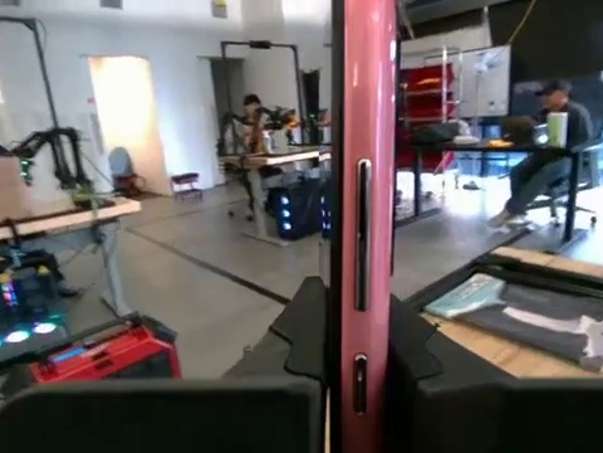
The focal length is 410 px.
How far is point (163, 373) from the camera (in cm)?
155.1
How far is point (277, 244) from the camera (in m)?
3.934
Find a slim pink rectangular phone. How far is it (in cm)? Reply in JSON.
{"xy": [366, 20], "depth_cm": 6.4}
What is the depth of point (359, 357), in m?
0.070
